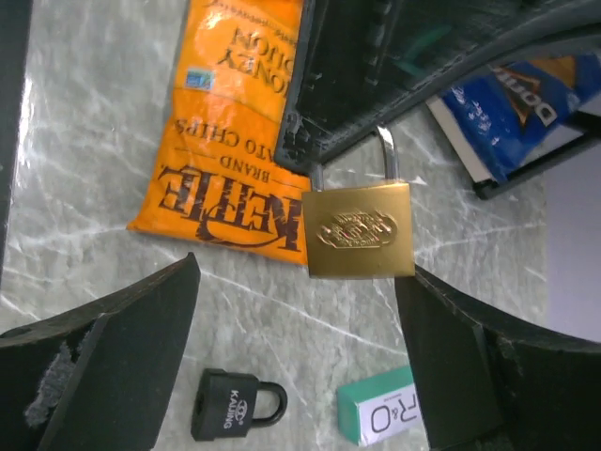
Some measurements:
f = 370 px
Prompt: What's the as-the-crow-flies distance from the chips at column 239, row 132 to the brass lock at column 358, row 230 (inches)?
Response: roughly 9.1in

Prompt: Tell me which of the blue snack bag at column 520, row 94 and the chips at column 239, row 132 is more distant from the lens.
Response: My answer is the blue snack bag.

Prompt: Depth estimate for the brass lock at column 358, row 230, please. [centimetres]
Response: I'd say 12.3cm.

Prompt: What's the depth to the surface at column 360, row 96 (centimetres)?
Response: 11.5cm from the camera.

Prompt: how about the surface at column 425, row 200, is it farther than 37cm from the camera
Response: Yes

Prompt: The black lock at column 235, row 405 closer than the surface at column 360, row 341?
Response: Yes

